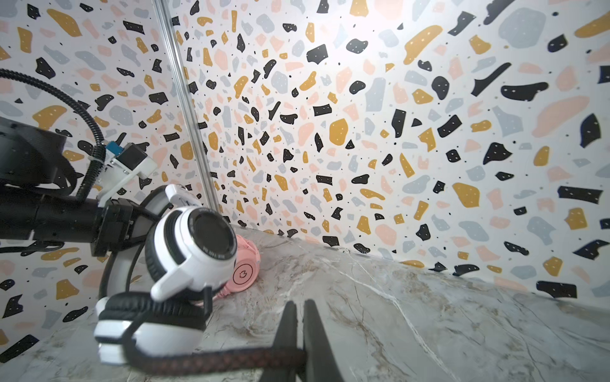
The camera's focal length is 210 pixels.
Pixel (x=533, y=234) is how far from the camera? 17.0 inches
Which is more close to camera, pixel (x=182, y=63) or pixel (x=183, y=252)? pixel (x=183, y=252)
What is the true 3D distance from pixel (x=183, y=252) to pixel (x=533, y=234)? 24.8 inches
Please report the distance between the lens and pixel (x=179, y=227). 8.9 inches
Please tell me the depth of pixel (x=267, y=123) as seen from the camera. 26.7 inches
